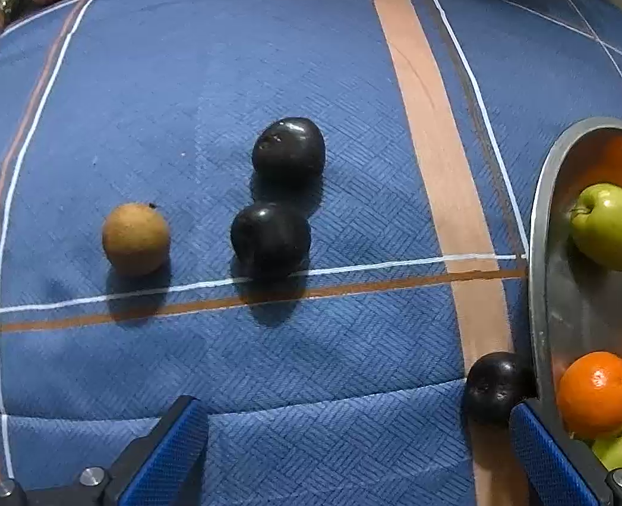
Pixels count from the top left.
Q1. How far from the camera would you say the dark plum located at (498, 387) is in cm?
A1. 10.6

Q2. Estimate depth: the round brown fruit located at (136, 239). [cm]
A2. 10.9

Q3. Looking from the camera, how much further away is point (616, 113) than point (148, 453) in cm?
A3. 11.5

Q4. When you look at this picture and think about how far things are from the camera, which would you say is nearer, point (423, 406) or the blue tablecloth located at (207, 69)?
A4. point (423, 406)

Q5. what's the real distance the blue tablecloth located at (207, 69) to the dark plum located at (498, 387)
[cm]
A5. 18.5

